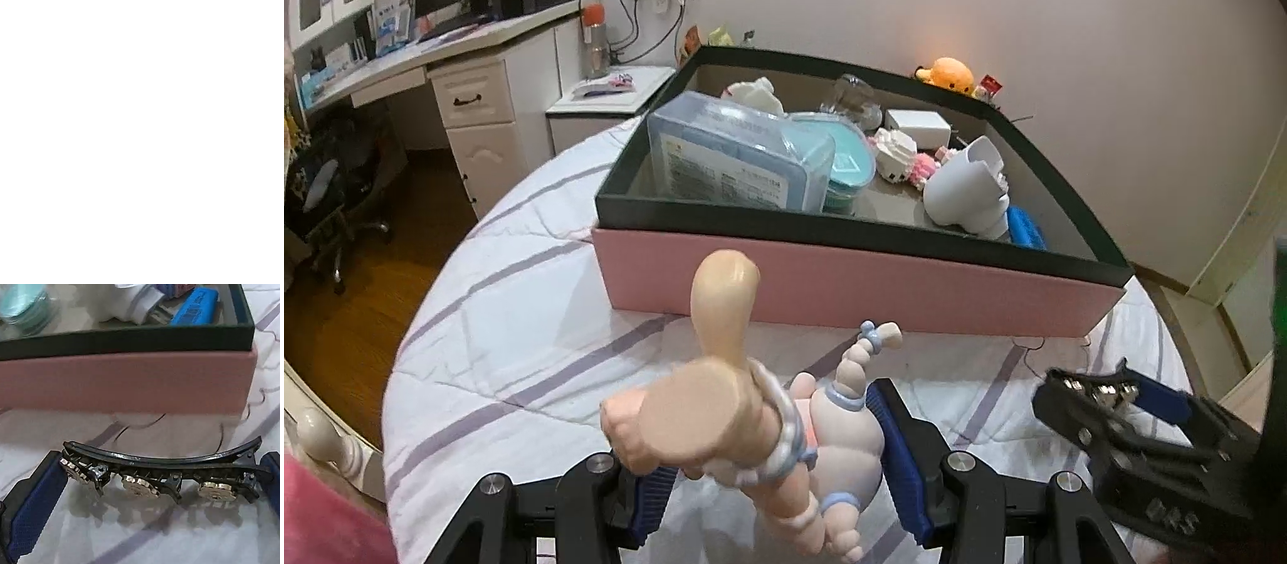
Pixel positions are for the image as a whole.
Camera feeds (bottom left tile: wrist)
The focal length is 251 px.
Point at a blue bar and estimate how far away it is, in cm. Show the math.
Location: (195, 307)
Endpoints: (182, 304), (214, 313)
Size in the image = sqrt((214 - 182)^2 + (313 - 304)^2) = 33 px
True size ≈ 2.4 cm
Distance from the camera = focal length * true size / size in the image = 251 * 2.4 / 33 = 18.3 cm
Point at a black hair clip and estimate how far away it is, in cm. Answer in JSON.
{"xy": [163, 468], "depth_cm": 9.8}
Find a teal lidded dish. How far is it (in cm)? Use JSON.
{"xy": [25, 303], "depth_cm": 18.1}
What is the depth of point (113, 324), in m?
0.190
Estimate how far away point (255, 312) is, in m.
0.188
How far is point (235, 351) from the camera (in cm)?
10.2
